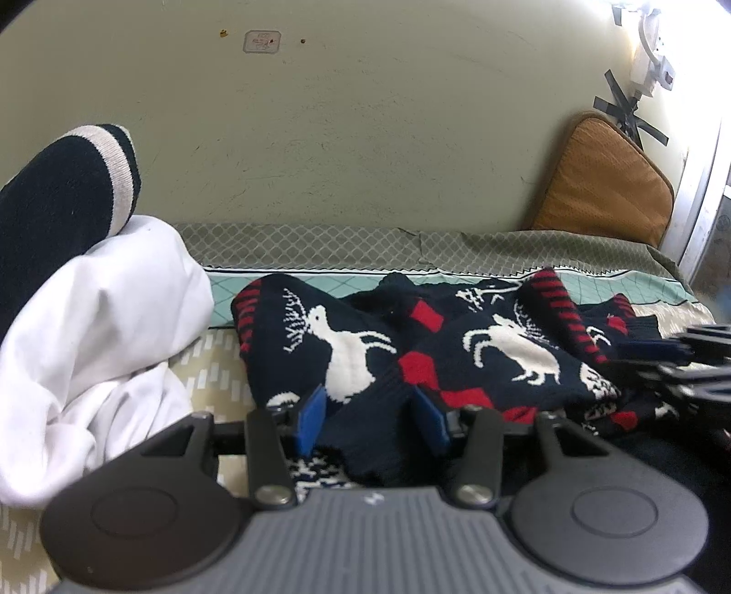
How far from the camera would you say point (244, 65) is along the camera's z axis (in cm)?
24.2

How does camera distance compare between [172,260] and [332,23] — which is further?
[332,23]

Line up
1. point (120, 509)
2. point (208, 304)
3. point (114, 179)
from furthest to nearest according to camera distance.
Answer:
1. point (208, 304)
2. point (114, 179)
3. point (120, 509)

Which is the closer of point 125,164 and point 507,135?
point 125,164

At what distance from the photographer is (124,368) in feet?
0.433

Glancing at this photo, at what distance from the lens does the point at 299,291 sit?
0.645 feet

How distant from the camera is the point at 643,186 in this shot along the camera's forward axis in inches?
15.62

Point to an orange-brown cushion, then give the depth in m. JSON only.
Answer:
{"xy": [603, 183], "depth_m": 0.378}

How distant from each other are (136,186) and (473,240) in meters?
0.350

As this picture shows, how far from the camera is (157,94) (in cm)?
23.1

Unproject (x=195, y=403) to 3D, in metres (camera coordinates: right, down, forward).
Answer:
(-0.094, 0.049, 0.159)

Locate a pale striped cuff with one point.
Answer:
[63,192]

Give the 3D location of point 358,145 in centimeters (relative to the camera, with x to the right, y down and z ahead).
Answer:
(-1.4, -17.1, 32.0)

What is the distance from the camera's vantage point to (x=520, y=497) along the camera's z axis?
0.055 metres

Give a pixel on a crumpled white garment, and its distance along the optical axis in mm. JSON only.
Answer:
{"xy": [100, 329], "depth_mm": 115}

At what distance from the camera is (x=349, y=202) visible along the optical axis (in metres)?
0.355

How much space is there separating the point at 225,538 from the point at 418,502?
36 mm

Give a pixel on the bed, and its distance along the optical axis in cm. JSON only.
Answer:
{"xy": [319, 249], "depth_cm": 33.0}

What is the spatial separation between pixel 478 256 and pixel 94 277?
0.357 metres

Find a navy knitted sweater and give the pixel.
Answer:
[411, 347]

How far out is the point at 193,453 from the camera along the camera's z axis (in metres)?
0.070

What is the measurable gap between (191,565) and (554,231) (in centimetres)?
48.0
